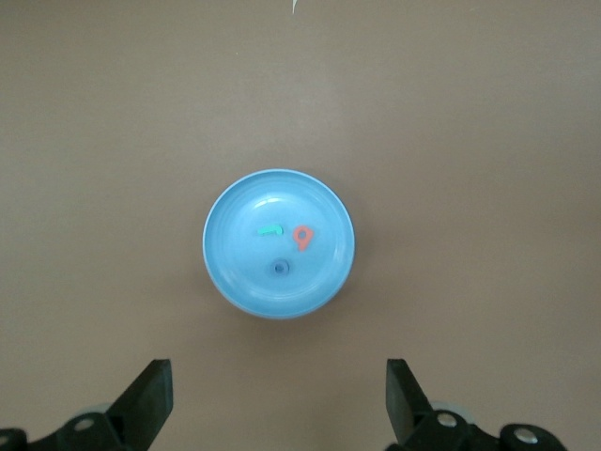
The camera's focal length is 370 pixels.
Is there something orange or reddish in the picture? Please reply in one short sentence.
Yes, there is a small orange-red piece with a hole in it.
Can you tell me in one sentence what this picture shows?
A round blue plate holding a few small colourful pieces sits on a plain tan surface, with two dark gripper fingers at the bottom edge of the view.
For the log: distance between the blue plate located at column 236, row 277 and the spot at column 190, row 124? Answer in centimetres. No need to be exact. Answer in a sentence.
The blue plate located at column 236, row 277 and the spot at column 190, row 124 sit about 21 cm from each other.
Camera-to-spot at column 540, row 369 range? Answer in centimetres. No need to be exact. Answer in a sentence.
Measured from the camera, the spot at column 540, row 369 is 54 cm away.
The blue plate located at column 236, row 277 — depth? Answer in centimetres. No need to be exact. Answer in a sentence.
The blue plate located at column 236, row 277 sits 49 cm from the camera.
how far away is the spot at column 230, row 250 from the camera in this shot
Answer in centimetres. No need to be exact. Answer in a sentence.
Along the camera's viewing axis, the spot at column 230, row 250 is 49 cm out.
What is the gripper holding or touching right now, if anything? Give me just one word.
Nothing
